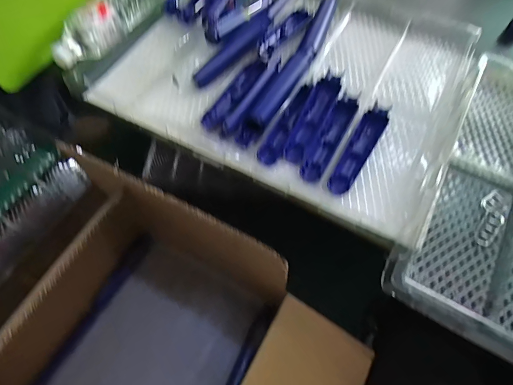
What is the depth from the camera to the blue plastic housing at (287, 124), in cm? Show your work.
Edge pixels: (312, 86), (262, 163)
True span across the line of sight ≈ 13.6 cm
Apparent span = √((312 - 262)² + (163 - 86)²) = 92 px
Focal length ≈ 340 px
Distance from the camera = focal length · true span / apparent span = 340 · 13.6 / 92 = 50.3 cm
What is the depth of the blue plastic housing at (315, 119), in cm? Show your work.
Edge pixels: (334, 77), (287, 161)
True span across the line of sight ≈ 14.4 cm
Apparent span = √((334 - 287)² + (161 - 77)²) = 96 px
Distance from the camera = focal length · true span / apparent span = 340 · 14.4 / 96 = 51.0 cm
